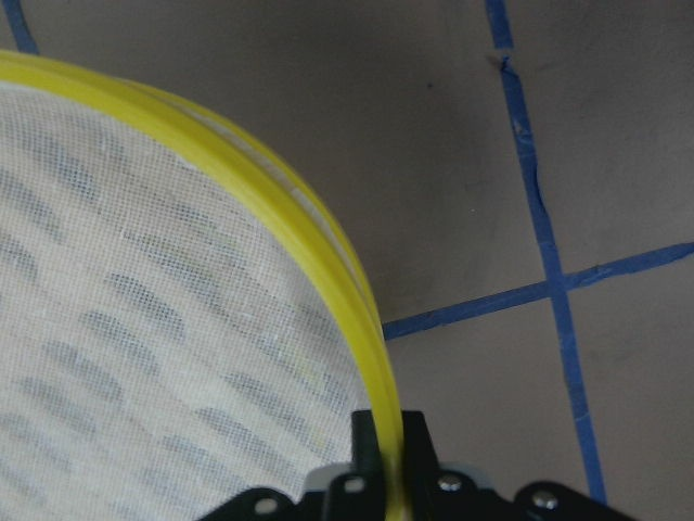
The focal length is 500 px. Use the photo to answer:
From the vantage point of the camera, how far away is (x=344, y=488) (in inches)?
4.41

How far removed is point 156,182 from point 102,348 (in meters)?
0.061

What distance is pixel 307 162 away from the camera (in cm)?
27.3

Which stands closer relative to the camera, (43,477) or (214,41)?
(43,477)

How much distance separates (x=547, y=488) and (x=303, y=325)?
8.0 centimetres

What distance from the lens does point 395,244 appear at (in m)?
0.283

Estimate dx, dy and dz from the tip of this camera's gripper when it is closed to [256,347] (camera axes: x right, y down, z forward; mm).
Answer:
(-41, -30, 1)

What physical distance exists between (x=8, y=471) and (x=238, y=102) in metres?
0.192

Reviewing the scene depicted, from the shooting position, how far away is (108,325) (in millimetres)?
164

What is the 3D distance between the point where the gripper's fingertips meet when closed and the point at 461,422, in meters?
0.157

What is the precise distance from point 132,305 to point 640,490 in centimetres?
32.2

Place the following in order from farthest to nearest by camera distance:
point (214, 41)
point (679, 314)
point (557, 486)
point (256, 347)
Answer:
point (679, 314)
point (214, 41)
point (256, 347)
point (557, 486)

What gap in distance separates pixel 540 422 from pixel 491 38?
0.728 ft

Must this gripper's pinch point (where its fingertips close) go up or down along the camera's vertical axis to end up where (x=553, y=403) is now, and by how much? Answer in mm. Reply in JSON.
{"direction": "down", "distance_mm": 28}

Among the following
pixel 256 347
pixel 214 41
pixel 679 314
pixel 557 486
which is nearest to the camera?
pixel 557 486

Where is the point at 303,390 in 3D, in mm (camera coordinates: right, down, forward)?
(-15, 42, 162)

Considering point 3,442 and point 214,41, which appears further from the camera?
point 214,41

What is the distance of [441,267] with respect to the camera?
0.937 feet

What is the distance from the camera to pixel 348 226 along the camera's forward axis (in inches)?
11.02

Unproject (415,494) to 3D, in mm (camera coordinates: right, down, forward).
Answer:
(16, 56, 120)

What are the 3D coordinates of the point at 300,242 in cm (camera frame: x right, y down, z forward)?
(-1.1, -0.4, 11.6)

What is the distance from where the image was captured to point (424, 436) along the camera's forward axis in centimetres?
13.9

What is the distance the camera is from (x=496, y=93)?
0.271 meters

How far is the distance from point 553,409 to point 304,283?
22.0cm

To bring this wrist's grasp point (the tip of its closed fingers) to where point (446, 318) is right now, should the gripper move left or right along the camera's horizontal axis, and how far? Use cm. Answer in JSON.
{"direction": "right", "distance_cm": 4.4}

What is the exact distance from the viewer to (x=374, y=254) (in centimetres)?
28.3

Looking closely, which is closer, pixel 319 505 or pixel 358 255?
pixel 319 505
